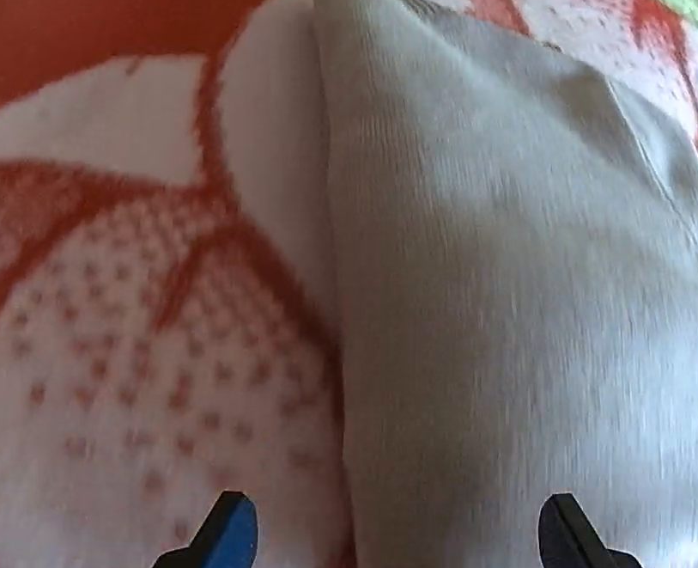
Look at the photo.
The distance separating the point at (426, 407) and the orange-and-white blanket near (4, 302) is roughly 161 millimeters.
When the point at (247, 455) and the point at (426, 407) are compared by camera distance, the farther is the point at (247, 455).
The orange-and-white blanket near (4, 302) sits 175 millimeters from the camera.
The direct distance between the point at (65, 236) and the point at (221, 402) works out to 97 millimeters.
